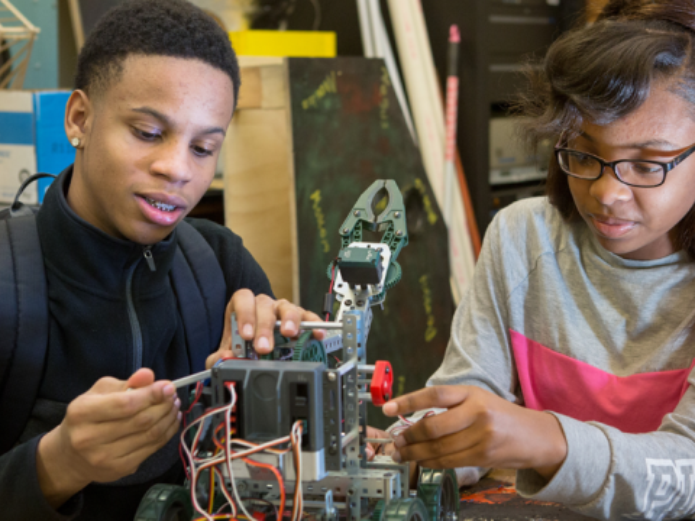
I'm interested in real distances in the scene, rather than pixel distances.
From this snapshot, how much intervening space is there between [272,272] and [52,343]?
1498mm

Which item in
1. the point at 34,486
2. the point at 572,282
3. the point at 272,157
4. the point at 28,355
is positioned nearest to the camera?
the point at 34,486

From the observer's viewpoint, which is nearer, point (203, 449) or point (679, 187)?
point (203, 449)

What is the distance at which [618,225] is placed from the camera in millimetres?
1188

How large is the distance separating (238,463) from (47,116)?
1.86 m

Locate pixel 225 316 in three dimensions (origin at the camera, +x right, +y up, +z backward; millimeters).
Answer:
(-192, -87, -1221)

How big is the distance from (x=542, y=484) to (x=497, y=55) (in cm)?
222

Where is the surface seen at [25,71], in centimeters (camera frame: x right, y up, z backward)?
(-108, 64, -262)

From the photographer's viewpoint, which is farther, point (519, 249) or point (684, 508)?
point (519, 249)

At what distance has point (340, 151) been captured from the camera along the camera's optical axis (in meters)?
2.58

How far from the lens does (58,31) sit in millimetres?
2897

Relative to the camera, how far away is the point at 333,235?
2.56 meters

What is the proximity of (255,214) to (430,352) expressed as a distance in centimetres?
86

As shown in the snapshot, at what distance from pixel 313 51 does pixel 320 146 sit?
594 millimetres

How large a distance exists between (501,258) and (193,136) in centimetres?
63

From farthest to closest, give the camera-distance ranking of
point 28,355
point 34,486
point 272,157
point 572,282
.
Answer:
point 272,157, point 572,282, point 28,355, point 34,486

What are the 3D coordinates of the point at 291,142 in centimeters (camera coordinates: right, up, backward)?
(-17, 36, -240)

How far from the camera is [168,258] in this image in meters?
1.14

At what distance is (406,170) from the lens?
2.80 metres

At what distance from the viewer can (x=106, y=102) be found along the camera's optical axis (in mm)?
1057

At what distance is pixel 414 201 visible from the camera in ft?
9.26

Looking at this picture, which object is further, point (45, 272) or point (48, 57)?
point (48, 57)

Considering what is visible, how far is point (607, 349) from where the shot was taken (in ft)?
4.33
